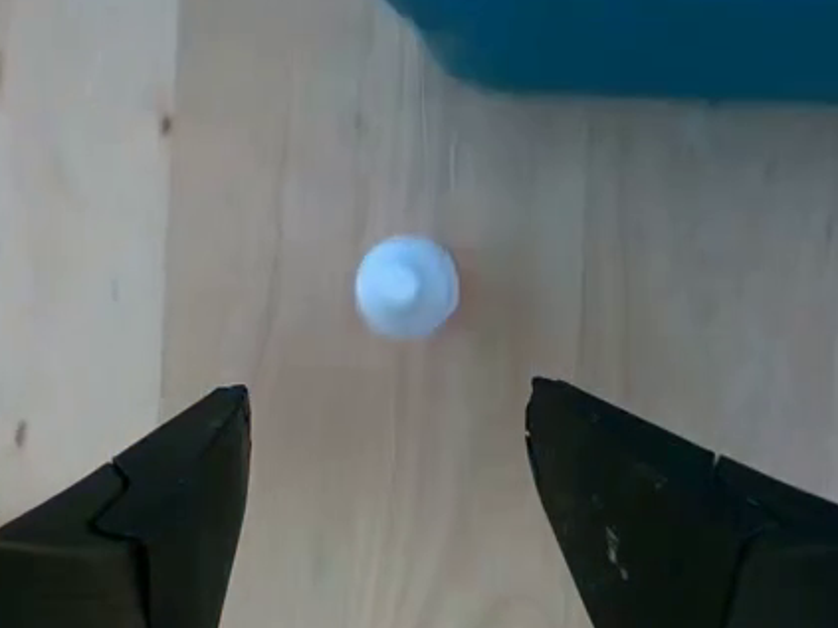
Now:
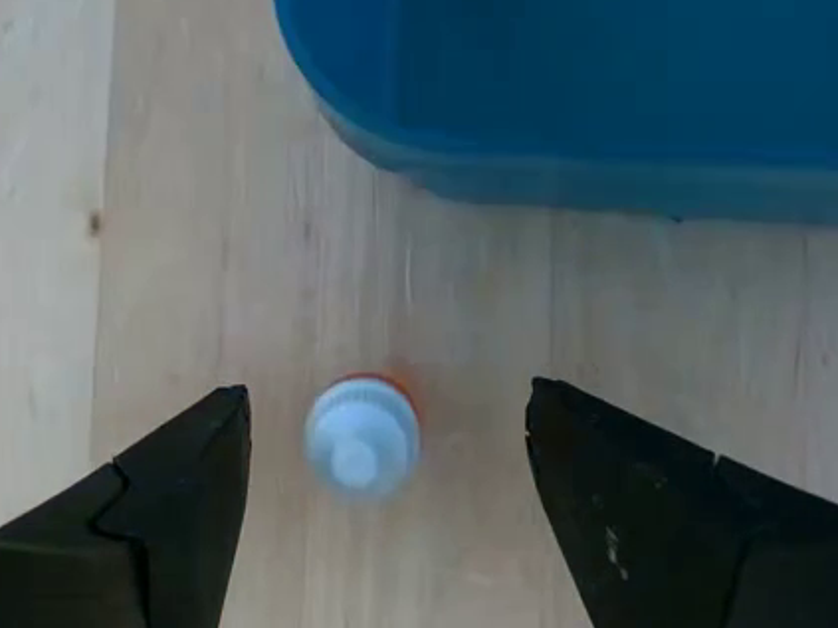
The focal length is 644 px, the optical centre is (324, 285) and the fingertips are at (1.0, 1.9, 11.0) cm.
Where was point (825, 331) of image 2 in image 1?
out of view
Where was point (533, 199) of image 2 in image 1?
[571, 79]
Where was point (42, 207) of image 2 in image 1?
[119, 112]
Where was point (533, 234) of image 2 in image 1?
[571, 124]
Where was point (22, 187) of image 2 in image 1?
[101, 95]
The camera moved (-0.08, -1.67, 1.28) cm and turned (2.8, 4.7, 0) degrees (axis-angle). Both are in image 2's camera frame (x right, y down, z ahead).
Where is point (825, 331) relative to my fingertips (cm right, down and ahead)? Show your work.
Same point in image 1: out of view, so can't triangulate
Depth ≈ 11.9 cm
Right of the camera ≈ 9.4 cm
Down from the camera ≈ 0.9 cm
From the fingertips = (right, down, depth) − fingertips = (9.4, 0.9, 11.9) − (1.0, 1.9, 11.0) = (8.4, -1.0, 0.9) cm
Would closing now pinch that exact spot? no
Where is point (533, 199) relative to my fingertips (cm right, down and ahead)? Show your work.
Same point in image 1: (571, 79)
Lens distortion: small
Without the rotation = (571, 79) rotated by (-2.8, -4.7, 0) degrees = (509, 118)
Shift in y = 118 − 199 = -81 px
Pixels from centre = 118 − 285 = -167 px
Depth = (focal length × move down − pixels from centre × move ahead) / shift = (644 × (-1.67) − (-167) × 1.28) / (-81) = (-1075.48 − (-213.76)) / (-81) = -861.72 / (-81) = 10.6 cm
Right of the camera = (x − centre x) × depth / focal length = (533 − 324) × 10.6 / 644 = 3.4 cm
Down from the camera = (y − centre y) × depth / focal length = (199 − 285) × 10.6 / 644 = -1.4 cm
From the fingertips = (right, down, depth) − fingertips = (3.4, -1.4, 10.6) − (1.0, 1.9, 11.0) = (2.4, -3.3, -0.4) cm
Would closing now pinch that exact spot? no
